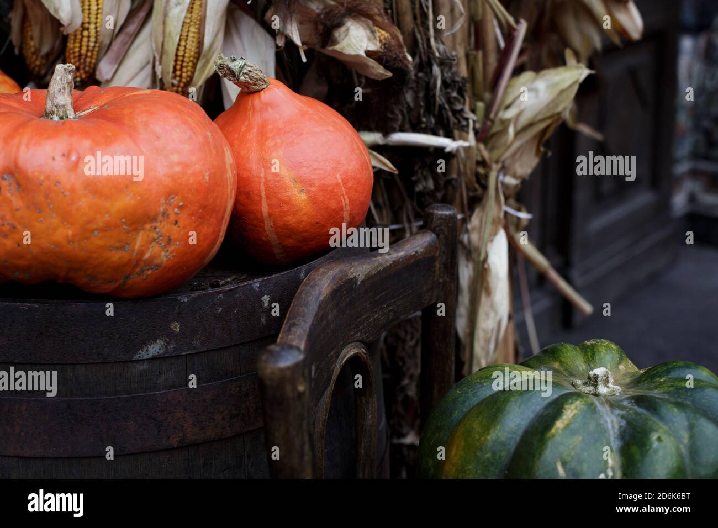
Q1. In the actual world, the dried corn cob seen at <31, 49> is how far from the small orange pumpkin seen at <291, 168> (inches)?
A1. 17.7 in

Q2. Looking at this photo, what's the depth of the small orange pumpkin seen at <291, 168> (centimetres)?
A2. 129.0 cm

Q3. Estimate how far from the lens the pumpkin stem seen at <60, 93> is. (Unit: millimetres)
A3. 1197 mm

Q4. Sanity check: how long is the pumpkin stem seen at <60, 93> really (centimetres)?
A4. 5.7 cm

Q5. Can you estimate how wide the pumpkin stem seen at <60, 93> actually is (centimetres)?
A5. 2.5 cm

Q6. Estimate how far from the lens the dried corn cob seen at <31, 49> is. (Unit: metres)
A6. 1.526 m

